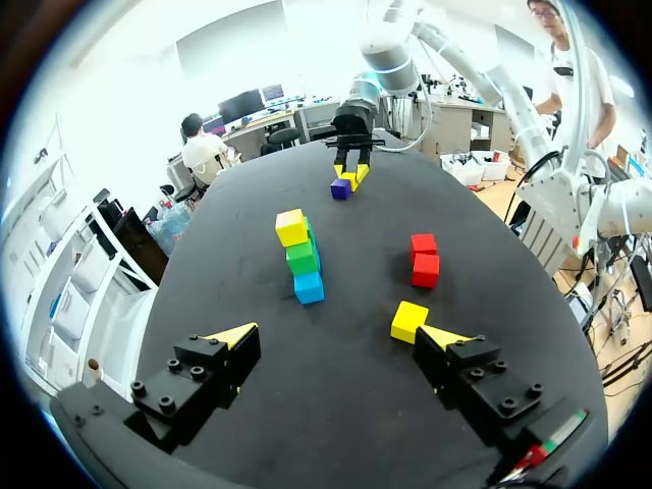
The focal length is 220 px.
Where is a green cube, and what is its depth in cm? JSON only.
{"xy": [300, 255], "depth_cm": 24.2}
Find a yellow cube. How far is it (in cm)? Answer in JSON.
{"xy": [411, 316], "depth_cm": 19.7}
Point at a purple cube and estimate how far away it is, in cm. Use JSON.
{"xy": [340, 187], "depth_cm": 40.2}
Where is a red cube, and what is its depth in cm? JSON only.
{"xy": [426, 264], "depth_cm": 23.9}
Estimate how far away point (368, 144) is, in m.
0.421
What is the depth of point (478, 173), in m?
1.654
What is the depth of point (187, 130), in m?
1.368
